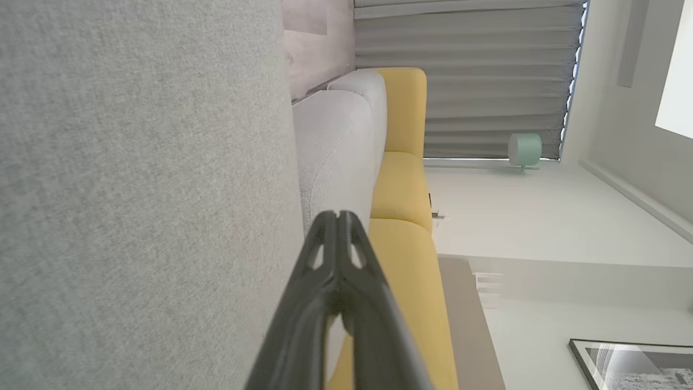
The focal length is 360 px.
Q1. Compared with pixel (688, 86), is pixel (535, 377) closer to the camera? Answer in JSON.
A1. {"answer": true}

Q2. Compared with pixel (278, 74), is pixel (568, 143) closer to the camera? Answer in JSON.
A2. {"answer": false}

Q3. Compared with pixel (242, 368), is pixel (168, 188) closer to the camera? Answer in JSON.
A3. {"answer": true}

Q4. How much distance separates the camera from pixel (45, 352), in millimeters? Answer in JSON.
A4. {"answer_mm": 111}

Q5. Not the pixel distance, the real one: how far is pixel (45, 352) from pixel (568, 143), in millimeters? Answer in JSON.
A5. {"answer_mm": 4135}

